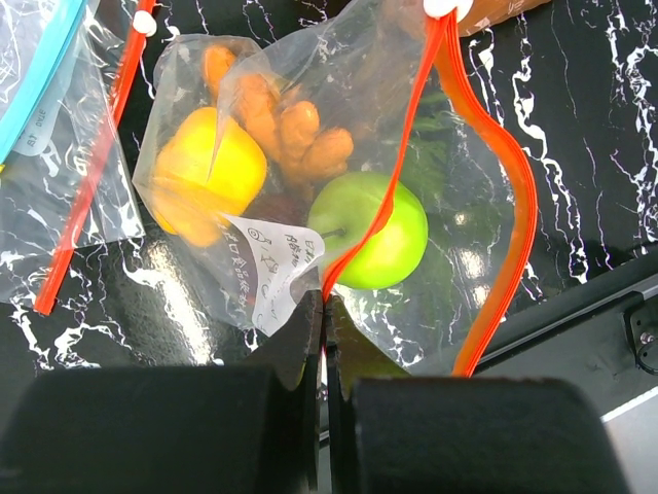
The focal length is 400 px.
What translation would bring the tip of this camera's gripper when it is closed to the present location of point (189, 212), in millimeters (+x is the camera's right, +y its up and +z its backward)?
(-96, 46, -129)

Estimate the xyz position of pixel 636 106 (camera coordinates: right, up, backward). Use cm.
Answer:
(32.5, 15.3, -42.1)

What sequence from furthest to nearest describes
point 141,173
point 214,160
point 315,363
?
point 141,173, point 214,160, point 315,363

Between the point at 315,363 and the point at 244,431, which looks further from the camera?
the point at 315,363

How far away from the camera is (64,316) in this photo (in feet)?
1.065

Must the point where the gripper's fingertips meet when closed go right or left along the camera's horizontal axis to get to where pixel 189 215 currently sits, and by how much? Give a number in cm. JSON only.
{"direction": "left", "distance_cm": 9.6}

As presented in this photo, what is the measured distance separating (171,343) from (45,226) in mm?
136

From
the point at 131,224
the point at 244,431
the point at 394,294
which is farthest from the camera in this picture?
the point at 394,294

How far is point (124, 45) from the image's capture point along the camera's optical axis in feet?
1.010

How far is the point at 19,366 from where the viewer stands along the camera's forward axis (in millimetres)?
322

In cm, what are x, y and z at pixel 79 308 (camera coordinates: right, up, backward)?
(-20.6, -4.7, -32.6)

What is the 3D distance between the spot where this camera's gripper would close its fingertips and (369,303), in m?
0.238

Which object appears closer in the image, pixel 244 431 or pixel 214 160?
pixel 244 431

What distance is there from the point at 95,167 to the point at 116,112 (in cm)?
4.6

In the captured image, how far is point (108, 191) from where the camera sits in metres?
0.319

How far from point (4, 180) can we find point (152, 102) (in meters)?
0.126

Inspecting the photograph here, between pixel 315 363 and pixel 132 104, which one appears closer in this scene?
pixel 315 363

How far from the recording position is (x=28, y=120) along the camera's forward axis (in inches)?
11.51

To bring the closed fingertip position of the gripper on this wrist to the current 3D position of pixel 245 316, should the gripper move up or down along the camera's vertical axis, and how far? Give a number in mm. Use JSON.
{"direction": "down", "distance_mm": 39}

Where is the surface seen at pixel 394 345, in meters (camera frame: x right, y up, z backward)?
(0.062, -0.092, -0.393)

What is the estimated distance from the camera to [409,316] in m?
0.393

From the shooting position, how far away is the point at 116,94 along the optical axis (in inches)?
12.19

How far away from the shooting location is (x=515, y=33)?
15.00 inches

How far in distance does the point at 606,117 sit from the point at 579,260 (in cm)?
15.2

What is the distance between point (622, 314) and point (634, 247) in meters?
0.076

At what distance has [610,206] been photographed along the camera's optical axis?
0.430m

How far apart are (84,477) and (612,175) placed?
0.518 metres
